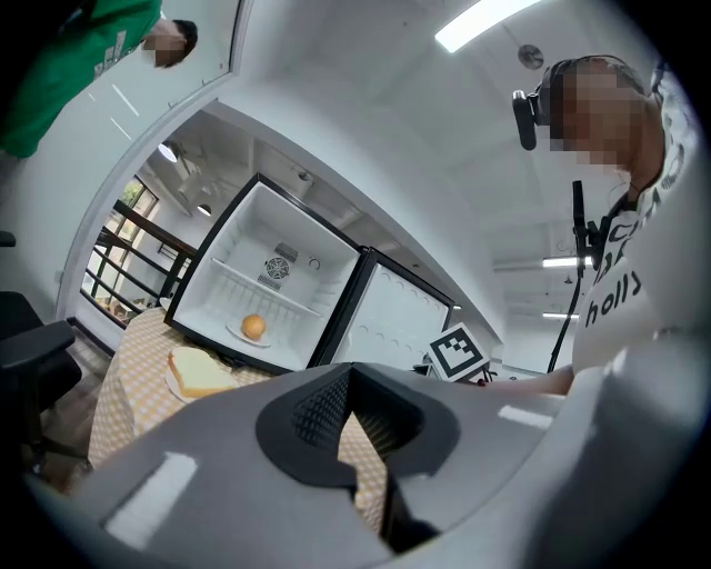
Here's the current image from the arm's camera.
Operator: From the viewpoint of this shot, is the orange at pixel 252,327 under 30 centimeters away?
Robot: no
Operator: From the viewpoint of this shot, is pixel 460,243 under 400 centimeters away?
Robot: yes
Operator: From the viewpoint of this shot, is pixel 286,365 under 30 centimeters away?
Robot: no
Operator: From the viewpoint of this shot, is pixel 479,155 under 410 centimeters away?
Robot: yes
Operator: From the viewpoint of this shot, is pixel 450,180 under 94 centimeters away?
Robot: no
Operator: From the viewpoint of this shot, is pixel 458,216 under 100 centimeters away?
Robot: no
